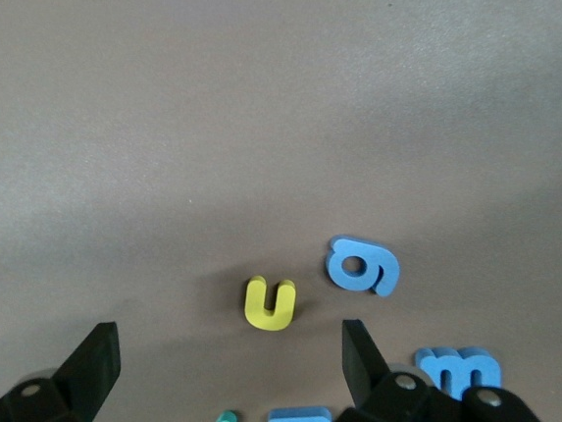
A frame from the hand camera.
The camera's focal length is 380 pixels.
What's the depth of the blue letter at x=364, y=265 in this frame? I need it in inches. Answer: 7.2 in
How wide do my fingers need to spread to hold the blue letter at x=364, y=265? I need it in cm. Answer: 2.4 cm
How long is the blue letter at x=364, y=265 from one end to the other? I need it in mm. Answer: 35 mm
